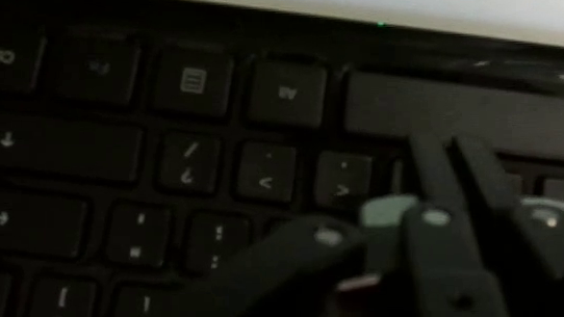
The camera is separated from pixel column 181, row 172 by 188 mm.
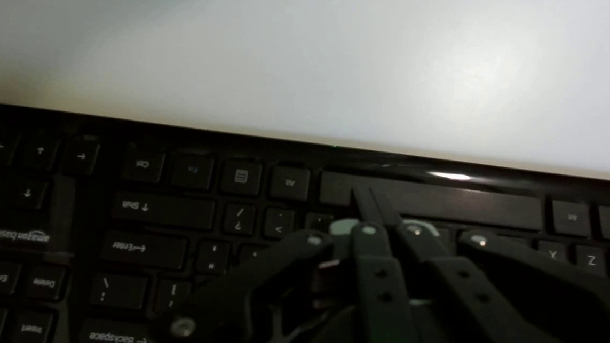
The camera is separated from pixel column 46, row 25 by 218 mm.
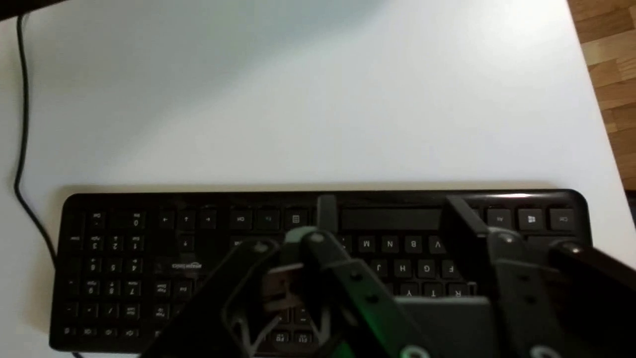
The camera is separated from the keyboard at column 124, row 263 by 322 mm.
